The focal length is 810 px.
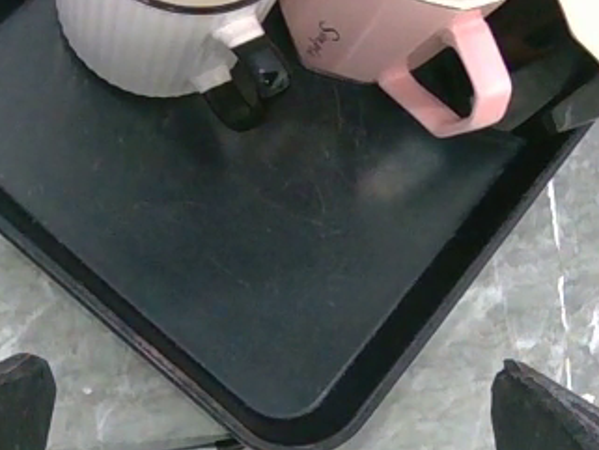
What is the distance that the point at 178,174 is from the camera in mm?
356

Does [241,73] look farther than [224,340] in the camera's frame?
No

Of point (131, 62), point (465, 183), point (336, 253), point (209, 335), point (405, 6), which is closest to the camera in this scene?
point (405, 6)

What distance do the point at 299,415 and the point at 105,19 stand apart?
0.181 metres

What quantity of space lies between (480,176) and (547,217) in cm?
4.2

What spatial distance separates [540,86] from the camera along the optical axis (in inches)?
12.60

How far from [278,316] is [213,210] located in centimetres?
5.5

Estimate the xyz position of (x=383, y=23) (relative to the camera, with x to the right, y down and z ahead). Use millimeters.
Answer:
(30, -72, 296)

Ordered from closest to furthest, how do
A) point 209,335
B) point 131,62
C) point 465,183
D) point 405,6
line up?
point 405,6 < point 131,62 < point 209,335 < point 465,183

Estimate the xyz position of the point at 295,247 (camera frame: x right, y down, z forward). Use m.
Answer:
(-0.002, 0.011, 0.365)

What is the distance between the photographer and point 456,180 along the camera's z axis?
39.4 cm

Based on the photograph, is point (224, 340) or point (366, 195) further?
point (366, 195)

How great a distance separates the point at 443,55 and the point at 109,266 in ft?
0.531

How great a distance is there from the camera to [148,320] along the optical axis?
34.1 cm

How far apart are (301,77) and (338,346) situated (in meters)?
0.126

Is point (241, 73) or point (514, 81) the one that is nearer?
point (241, 73)

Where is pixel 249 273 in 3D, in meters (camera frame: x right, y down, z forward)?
(-0.022, 0.022, 0.357)

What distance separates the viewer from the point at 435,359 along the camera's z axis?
0.375 meters

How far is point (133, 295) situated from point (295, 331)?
0.239 feet

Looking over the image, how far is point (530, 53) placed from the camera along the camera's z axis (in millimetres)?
311

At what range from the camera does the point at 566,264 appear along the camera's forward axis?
1.325 ft

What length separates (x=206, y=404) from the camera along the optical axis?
320mm

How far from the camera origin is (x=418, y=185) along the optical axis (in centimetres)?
38.8
